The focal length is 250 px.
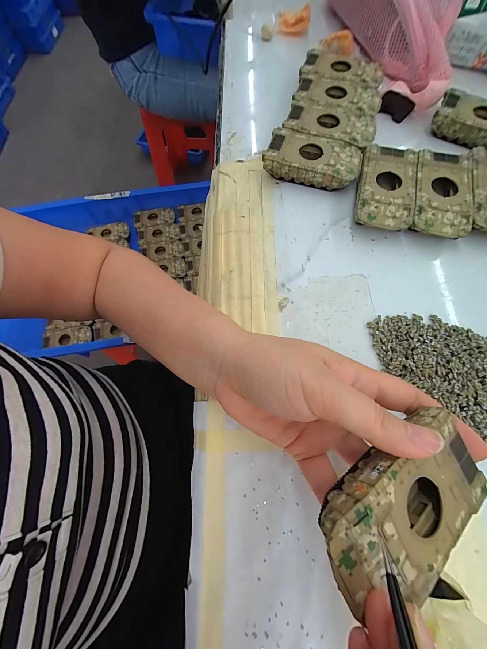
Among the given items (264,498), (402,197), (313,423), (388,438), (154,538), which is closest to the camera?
(388,438)

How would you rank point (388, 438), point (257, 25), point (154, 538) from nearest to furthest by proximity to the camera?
point (388, 438) → point (154, 538) → point (257, 25)

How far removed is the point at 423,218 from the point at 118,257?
0.980 feet

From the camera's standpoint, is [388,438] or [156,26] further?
[156,26]

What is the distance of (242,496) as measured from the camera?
0.589 feet

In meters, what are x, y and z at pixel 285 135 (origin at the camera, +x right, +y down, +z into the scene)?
(0.045, -0.202, 0.265)

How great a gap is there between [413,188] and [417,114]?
0.534 feet

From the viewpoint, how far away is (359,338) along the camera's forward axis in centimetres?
21.6

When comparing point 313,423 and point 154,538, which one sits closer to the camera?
point 313,423

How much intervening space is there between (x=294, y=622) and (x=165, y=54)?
100.5cm

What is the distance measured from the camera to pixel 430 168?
24.5 cm

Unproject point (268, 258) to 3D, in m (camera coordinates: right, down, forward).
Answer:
(0.024, -0.065, 0.244)

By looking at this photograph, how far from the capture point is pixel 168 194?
0.586 meters

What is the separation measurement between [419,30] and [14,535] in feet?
1.890

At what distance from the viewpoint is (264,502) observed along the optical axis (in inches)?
7.03

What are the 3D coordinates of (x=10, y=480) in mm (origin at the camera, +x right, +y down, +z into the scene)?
(-135, 90, 144)

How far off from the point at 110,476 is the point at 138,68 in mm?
936

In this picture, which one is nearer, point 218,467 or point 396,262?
point 218,467

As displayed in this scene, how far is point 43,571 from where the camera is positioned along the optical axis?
0.153m

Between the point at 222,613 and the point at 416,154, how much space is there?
413 millimetres

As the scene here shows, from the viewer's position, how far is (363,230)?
9.88 inches

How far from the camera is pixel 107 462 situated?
0.801 feet

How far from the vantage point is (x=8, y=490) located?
0.143 metres
